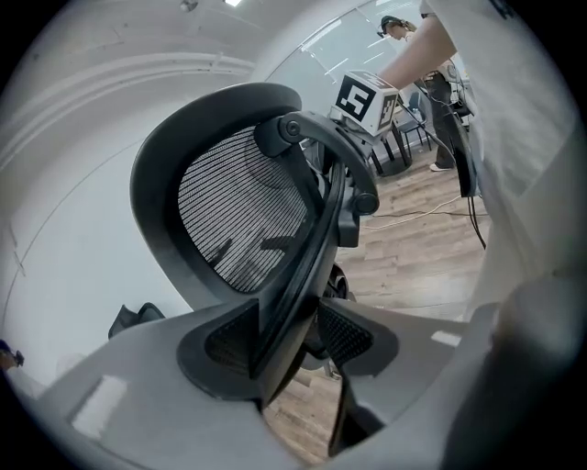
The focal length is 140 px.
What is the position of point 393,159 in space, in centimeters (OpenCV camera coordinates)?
(165.3, -117.4, 180.2)

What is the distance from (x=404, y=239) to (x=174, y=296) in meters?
1.890

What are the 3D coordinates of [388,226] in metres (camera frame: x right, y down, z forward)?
(0.895, -0.047, 1.137)

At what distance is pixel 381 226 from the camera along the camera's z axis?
1.198 metres

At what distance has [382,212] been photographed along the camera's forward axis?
129.4cm

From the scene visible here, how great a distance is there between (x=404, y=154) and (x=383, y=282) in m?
1.764

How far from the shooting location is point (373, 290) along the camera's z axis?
2.796ft

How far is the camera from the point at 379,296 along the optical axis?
79.2 centimetres

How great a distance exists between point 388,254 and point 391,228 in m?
0.297

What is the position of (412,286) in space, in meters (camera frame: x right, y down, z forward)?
(0.757, 0.351, 0.677)

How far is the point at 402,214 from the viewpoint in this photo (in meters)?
1.103

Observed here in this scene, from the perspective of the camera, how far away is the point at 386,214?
1242mm

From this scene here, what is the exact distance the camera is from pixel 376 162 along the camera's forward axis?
5.665 ft

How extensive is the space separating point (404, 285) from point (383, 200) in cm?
102.7

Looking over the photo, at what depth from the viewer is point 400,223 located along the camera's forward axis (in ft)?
3.468

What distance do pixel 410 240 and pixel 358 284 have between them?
0.543 meters

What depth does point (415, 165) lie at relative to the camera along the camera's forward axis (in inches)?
54.08

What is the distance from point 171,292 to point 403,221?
2.038 meters
